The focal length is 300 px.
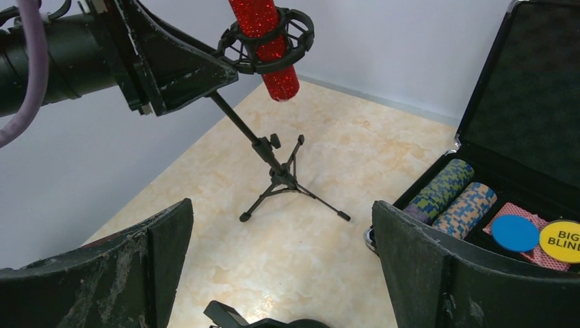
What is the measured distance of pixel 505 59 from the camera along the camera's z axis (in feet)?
1.25

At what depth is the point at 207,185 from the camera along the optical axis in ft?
2.06

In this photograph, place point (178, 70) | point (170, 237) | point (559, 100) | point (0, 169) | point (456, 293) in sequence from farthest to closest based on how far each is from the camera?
point (0, 169) > point (559, 100) > point (178, 70) > point (170, 237) > point (456, 293)

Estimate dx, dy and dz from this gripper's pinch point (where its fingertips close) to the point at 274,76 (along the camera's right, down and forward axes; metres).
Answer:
(-0.012, -0.114, 0.158)

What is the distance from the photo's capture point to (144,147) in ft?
2.31

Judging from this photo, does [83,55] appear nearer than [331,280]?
Yes

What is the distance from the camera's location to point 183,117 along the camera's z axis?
748 mm

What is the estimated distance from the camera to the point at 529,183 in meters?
0.39

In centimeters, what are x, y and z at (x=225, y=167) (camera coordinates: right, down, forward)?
(-14.2, 0.2, 64.9)

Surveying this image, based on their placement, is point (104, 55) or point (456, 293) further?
point (104, 55)

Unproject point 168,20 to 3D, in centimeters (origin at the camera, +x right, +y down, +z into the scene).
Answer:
(-26.2, -31.5, 63.3)

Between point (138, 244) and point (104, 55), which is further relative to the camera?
point (104, 55)

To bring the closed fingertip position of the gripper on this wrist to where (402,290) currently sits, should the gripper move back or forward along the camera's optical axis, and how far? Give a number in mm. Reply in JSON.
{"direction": "back", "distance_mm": 39}

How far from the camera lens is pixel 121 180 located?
2.280ft

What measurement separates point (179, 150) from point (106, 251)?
73.6 cm

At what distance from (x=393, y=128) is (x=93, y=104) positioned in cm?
60.3

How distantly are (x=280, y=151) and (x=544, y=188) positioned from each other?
434mm

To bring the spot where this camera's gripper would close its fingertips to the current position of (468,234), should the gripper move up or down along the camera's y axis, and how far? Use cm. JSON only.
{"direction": "down", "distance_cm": 6.9}

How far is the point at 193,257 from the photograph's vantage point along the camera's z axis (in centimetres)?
52.7

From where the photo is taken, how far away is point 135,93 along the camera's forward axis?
236mm

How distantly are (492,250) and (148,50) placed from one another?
0.45 m

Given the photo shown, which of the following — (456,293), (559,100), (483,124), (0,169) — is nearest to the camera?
(456,293)

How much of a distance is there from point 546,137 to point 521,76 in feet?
0.28

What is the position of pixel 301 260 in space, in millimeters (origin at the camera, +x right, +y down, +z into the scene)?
(17, 149, 465)

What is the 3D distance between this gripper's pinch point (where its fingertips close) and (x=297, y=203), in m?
0.39

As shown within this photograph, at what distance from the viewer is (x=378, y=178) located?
0.51m

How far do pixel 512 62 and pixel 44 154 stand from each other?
798 millimetres
